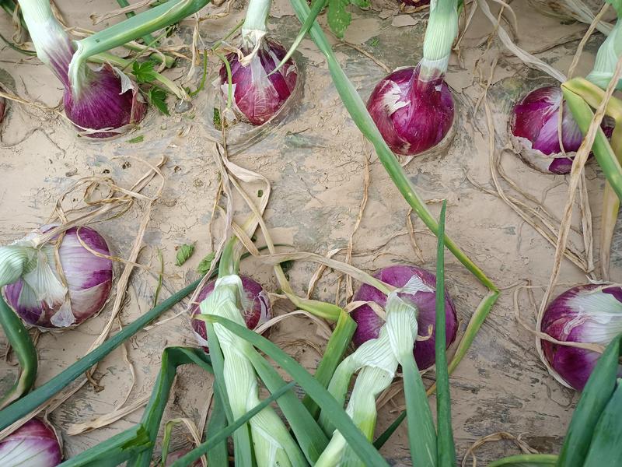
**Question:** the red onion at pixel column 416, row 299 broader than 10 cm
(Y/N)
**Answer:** N

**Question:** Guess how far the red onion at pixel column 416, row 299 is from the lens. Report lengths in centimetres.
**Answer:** 56.5

